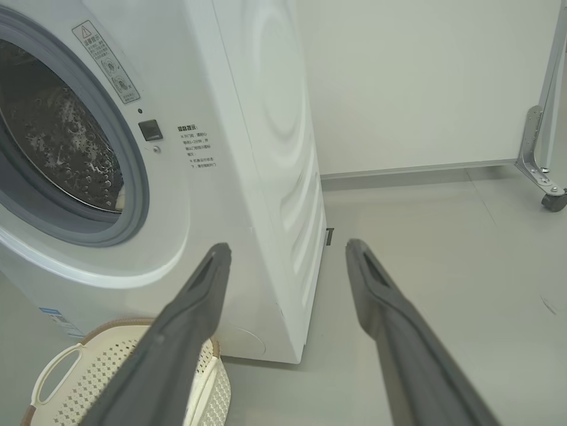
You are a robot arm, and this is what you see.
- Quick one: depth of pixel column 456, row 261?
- Close to 64.3 cm.
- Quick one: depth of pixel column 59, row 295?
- Close to 54.8 cm.
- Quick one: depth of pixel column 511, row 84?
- Close to 68.2 cm.
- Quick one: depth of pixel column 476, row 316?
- Close to 52.9 cm.
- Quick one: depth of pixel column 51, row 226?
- Close to 43.7 cm.
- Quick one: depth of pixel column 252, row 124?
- Close to 32.7 cm.
